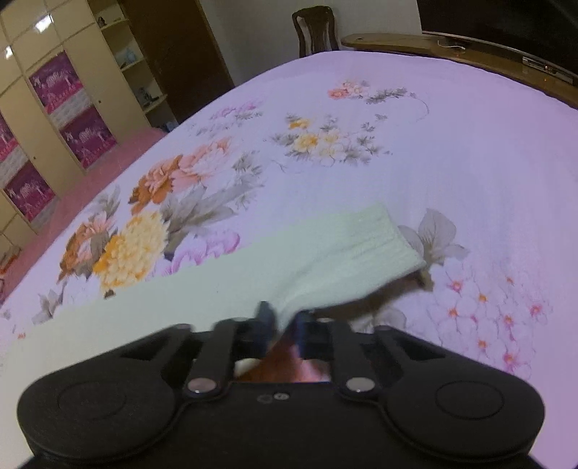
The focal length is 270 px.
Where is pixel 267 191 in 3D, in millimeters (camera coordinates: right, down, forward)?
(-16, -50, 245)

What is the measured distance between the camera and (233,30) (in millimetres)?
2259

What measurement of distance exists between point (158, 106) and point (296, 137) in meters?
2.786

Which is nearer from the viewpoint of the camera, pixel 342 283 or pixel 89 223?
pixel 342 283

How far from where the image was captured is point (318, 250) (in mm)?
170

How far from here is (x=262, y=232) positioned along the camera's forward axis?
21.3 cm

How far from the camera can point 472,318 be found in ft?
0.404

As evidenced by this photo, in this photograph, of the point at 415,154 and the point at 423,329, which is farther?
the point at 415,154

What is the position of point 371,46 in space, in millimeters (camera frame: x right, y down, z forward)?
(453, -1035, 1060)

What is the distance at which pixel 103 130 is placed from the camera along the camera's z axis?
6.054 feet

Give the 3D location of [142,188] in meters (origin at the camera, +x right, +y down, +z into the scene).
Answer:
(-0.204, -0.082, 0.343)

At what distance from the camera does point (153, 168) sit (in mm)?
373

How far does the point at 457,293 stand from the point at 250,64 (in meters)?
3.237

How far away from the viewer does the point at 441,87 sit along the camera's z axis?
28.5 centimetres

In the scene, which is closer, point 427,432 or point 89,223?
point 427,432

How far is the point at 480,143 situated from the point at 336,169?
15.4 centimetres

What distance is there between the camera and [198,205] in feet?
0.877

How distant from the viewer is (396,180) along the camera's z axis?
8.06 inches

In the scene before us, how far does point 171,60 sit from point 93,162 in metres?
1.415

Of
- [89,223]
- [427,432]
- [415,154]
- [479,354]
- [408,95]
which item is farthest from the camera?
[89,223]

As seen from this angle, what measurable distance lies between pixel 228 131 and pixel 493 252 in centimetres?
35.2

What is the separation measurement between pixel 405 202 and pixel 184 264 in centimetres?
18.7

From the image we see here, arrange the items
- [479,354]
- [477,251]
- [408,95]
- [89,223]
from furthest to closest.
[89,223], [408,95], [477,251], [479,354]
